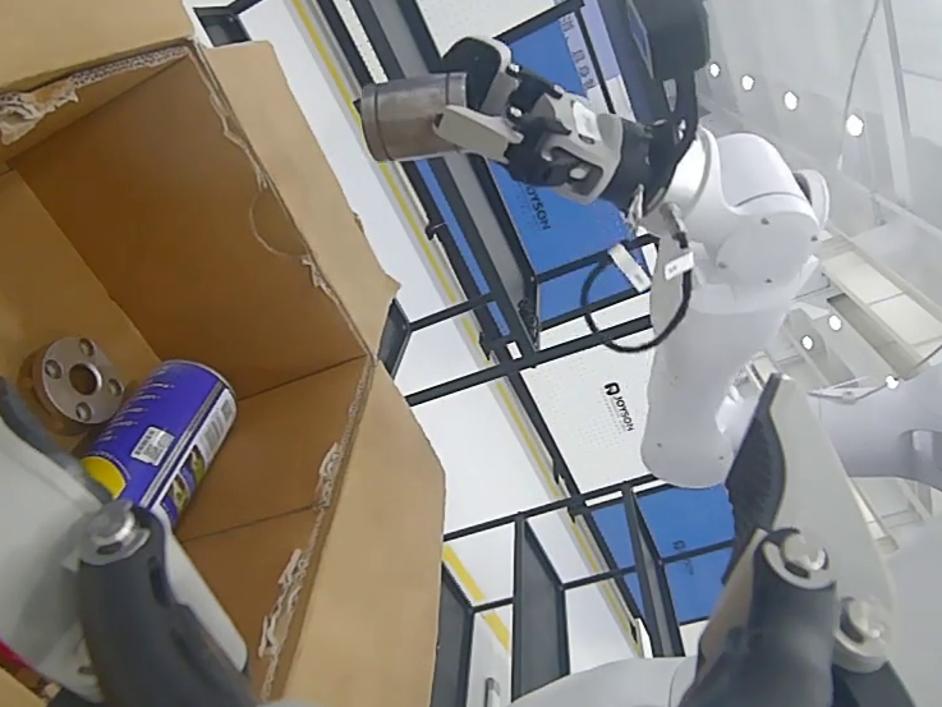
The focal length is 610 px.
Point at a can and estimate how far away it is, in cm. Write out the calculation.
Pixel: (155, 450)
Edge pixels: (119, 409), (211, 460)
Size in pixels = √((211 − 119)² + (460 − 409)²) = 105 px
Real size ≈ 5.8 cm
Depth = focal length × real size ÷ size in pixels = 610 × 5.8 ÷ 105 = 33.7 cm
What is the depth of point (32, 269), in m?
0.361
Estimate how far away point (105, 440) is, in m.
0.325
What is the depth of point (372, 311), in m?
0.472
